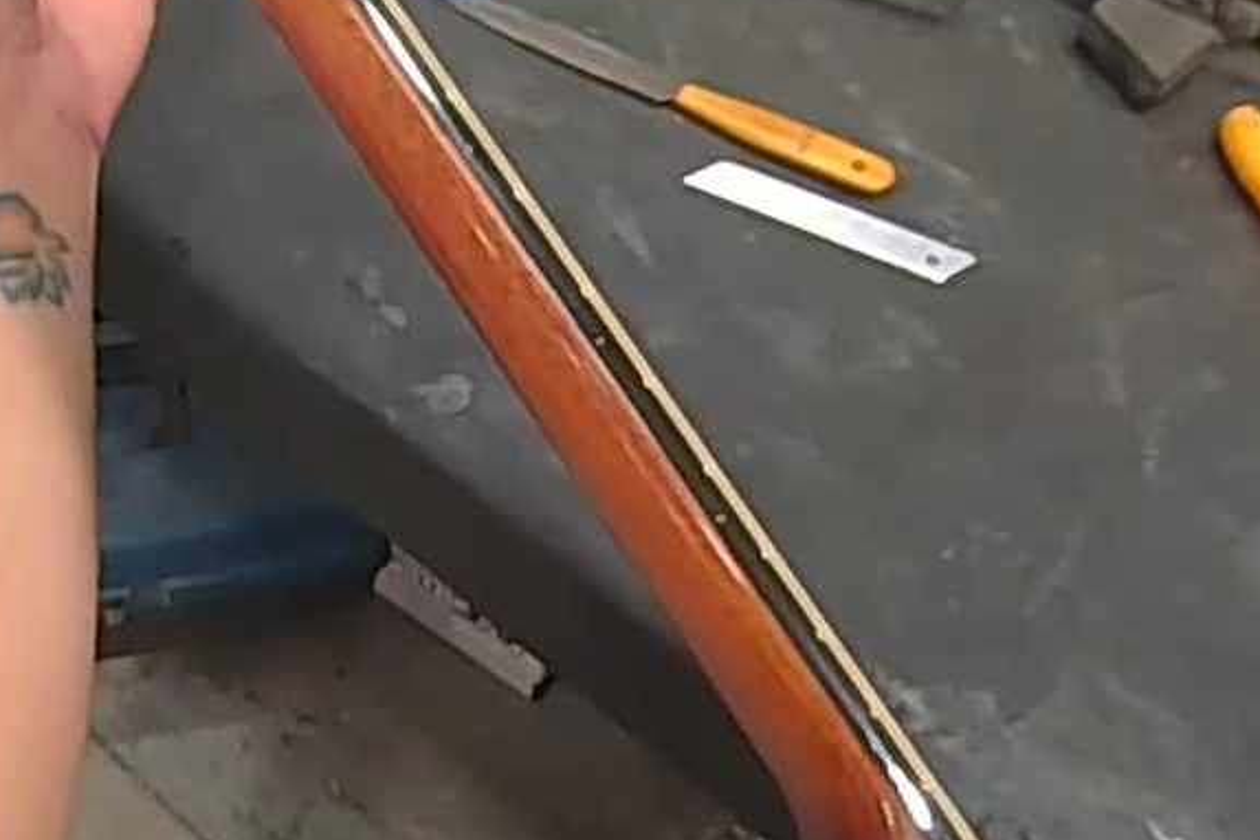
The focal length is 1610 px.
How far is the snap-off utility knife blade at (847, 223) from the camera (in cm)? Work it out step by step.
Opposite edges: (699, 169), (962, 272)
Physical size ~ 10.4 cm
Size in pixels = sqrt((962 - 699)**2 + (272 - 169)**2) = 282 px
Distance from the camera = focal length * physical size / size in pixels = 1610 * 10.4 / 282 = 59.4 cm
